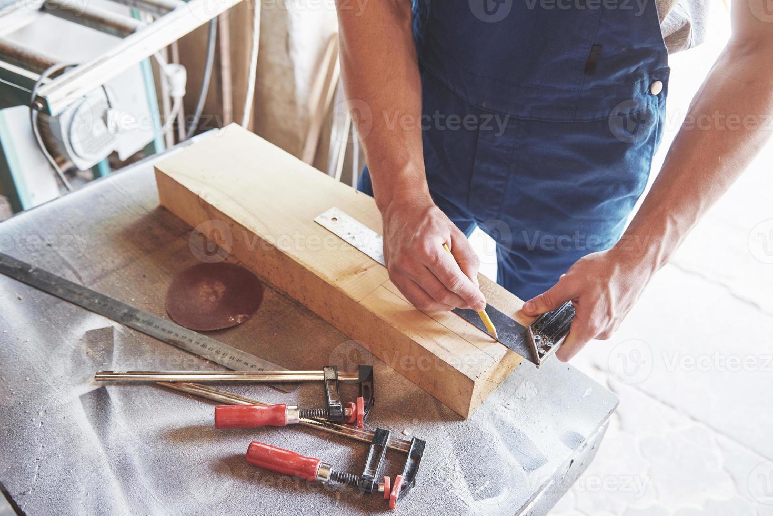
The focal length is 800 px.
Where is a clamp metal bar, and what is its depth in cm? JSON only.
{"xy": [215, 375], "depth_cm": 90.4}
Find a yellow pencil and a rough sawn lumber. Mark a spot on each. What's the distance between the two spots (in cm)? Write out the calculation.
Yellow pencil: at (482, 311), depth: about 89.8 cm
Rough sawn lumber: at (325, 264), depth: about 97.4 cm
Gap across the image: about 19.0 cm
Depth gap = 97.4 - 89.8 = 7.6 cm
Total distance = sqrt(gap across the image^2 + depth gap^2) = sqrt(19.0^2 + 7.6^2) = 20.5 cm
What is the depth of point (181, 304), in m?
0.98
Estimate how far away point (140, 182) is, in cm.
116.9
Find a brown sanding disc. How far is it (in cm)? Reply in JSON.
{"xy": [213, 296], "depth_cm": 100.2}
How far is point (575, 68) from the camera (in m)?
0.93
